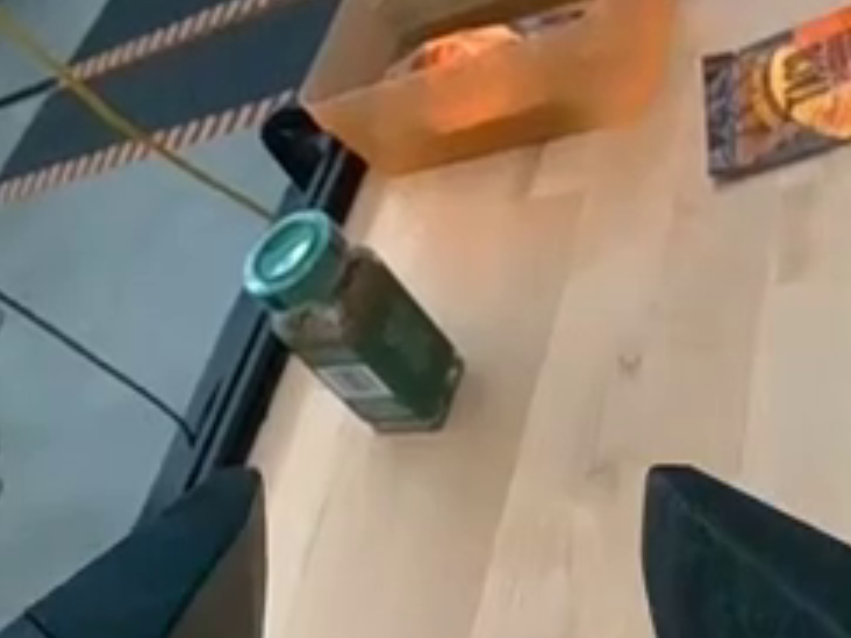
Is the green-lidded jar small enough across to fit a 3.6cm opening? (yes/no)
no

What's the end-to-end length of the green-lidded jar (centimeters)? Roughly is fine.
approx. 11cm

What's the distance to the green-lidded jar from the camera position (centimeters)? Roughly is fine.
approx. 47cm

